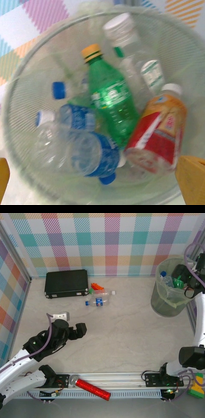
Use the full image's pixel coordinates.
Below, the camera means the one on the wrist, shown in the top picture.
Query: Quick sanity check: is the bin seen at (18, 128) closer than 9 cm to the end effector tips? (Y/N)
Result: N
